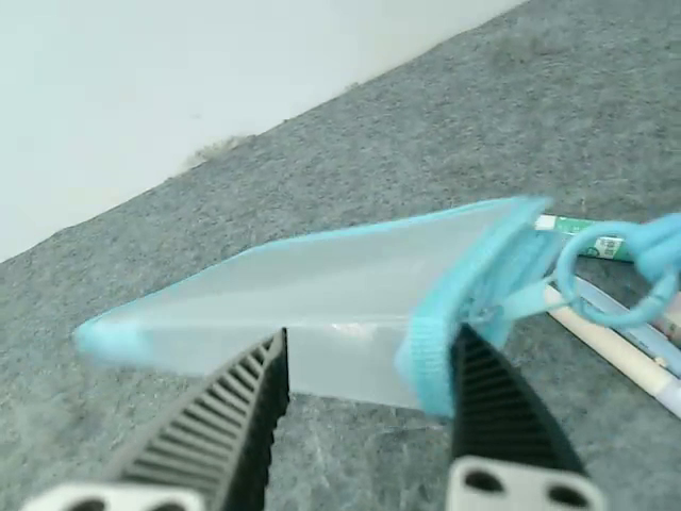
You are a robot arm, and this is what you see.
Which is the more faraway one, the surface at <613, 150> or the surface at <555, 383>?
the surface at <613, 150>
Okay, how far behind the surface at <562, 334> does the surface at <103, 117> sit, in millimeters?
145 mm
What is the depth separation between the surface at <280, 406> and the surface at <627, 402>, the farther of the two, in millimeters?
71 mm
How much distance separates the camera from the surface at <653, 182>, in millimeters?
243 mm
